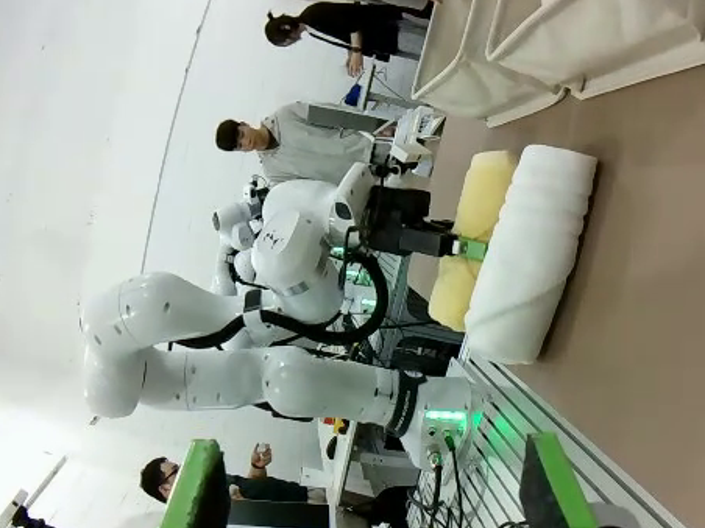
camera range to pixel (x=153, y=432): 4.59 meters
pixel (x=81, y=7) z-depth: 4.78 meters
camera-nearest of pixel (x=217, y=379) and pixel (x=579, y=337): pixel (x=579, y=337)
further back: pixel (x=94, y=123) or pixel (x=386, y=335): pixel (x=94, y=123)
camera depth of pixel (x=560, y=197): 0.50 meters
